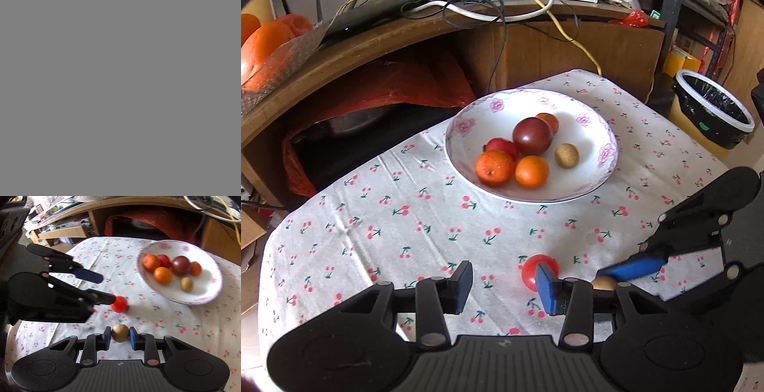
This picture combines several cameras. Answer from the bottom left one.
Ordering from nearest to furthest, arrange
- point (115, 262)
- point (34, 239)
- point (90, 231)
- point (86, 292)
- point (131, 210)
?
point (86, 292)
point (115, 262)
point (131, 210)
point (90, 231)
point (34, 239)

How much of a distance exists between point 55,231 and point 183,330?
716mm

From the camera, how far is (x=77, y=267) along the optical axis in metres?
0.153

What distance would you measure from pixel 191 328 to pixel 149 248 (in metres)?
0.190

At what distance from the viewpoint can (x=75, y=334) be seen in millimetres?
187

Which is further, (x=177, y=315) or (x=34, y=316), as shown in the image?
(x=177, y=315)

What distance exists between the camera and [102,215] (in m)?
0.350

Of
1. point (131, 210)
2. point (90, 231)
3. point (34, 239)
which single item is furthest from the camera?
point (34, 239)

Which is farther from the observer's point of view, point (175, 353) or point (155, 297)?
point (155, 297)

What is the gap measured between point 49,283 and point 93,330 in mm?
117

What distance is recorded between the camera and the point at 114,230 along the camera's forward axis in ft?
1.275

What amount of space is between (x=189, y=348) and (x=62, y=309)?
104 millimetres

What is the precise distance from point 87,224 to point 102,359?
0.496 metres

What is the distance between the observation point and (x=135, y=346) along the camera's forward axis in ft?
0.314

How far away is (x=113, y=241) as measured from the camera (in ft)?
1.013

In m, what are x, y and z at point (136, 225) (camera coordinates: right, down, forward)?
(0.062, -0.305, 0.370)

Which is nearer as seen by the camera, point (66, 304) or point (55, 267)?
point (66, 304)

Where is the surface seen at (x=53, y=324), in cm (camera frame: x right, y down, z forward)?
(-14.4, 4.7, 20.4)

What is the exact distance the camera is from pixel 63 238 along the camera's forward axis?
69.4 centimetres

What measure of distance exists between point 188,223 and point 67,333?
21.73 inches

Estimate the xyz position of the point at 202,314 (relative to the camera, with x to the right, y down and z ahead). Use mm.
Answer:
(145, 21, 160)

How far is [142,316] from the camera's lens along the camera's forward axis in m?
0.186

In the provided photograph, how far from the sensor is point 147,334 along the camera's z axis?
0.098 metres
